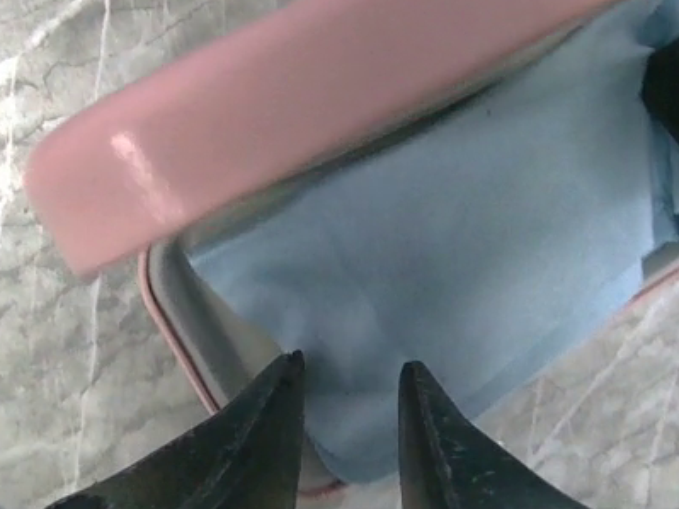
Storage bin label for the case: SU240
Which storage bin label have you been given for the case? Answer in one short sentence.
The storage bin label for the case is SU240.

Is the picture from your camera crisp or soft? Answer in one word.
Soft

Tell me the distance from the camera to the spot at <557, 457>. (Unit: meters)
0.19

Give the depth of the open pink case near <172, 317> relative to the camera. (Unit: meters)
0.16

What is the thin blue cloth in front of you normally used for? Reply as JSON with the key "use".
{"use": "wiping or cleaning"}

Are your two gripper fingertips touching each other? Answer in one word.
No

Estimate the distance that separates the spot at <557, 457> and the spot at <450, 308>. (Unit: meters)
0.06

